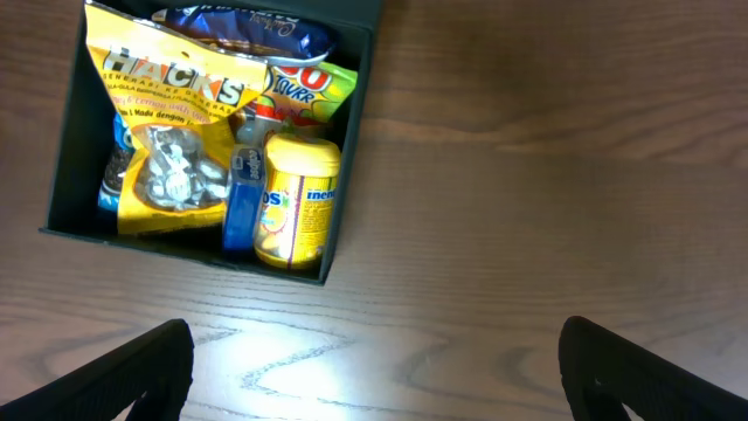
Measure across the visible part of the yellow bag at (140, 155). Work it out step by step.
Physical size ≈ 15.1 cm
Edges: (118, 230), (178, 34)
Size in the image = √((178 - 118)² + (230 - 34)²) = 205 px
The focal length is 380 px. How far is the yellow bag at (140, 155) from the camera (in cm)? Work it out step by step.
Depth = focal length × physical size / size in the image = 380 × 15.1 / 205 = 28.0 cm
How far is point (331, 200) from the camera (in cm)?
27.7
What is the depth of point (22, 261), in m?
0.335
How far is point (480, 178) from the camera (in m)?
0.345
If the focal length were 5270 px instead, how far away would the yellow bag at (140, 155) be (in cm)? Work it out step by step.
Depth = focal length × physical size / size in the image = 5270 × 15.1 / 205 = 388.2 cm
